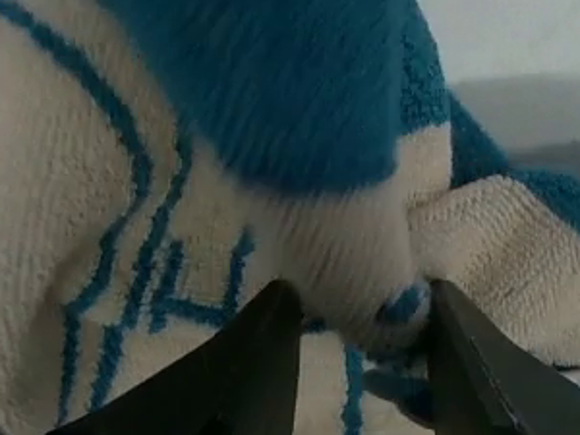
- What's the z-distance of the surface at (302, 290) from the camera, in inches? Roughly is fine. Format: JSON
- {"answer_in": 6}
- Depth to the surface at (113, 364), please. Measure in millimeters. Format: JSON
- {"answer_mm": 175}
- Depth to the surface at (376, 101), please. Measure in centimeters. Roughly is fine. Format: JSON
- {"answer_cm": 15}
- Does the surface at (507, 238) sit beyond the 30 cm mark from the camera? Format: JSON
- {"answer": false}
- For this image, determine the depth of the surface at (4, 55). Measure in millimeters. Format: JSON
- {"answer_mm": 151}
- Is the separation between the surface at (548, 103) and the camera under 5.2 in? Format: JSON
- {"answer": false}
